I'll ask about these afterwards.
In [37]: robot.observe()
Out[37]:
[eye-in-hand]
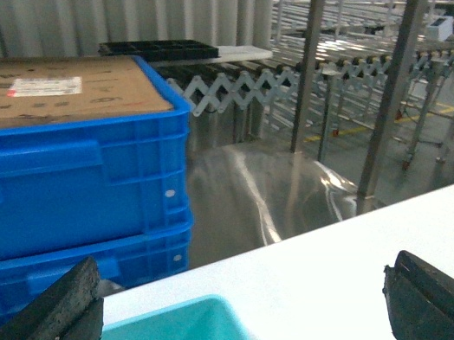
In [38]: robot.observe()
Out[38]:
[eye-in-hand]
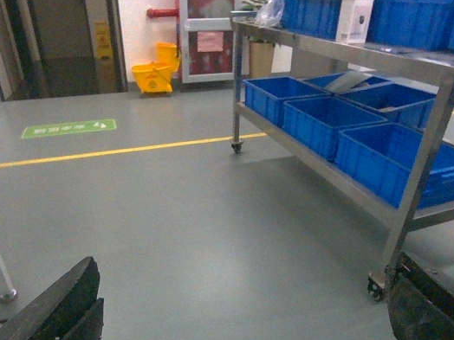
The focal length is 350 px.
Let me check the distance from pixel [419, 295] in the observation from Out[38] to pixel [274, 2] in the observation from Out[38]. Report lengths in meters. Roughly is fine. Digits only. 2.02
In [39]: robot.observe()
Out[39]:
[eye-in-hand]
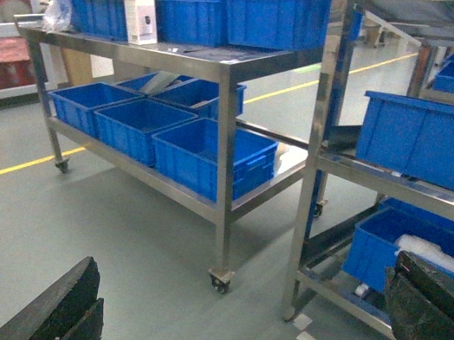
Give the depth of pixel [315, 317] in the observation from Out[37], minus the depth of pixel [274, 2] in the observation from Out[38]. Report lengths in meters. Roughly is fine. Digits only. -1.49
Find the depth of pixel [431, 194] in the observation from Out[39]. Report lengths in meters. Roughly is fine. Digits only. 0.78
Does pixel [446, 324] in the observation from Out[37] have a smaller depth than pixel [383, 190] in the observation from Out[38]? Yes.
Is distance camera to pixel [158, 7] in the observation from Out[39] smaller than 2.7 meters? Yes.
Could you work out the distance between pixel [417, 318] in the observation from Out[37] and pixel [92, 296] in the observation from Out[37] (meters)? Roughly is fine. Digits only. 0.08
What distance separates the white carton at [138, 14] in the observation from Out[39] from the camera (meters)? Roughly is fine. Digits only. 1.37
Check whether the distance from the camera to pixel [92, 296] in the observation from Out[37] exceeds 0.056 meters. Yes.
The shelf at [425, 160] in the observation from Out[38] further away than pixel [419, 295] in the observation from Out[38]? Yes.
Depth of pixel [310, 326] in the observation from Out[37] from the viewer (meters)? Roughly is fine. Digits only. 0.38
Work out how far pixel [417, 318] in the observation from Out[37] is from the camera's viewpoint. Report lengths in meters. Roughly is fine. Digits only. 0.09
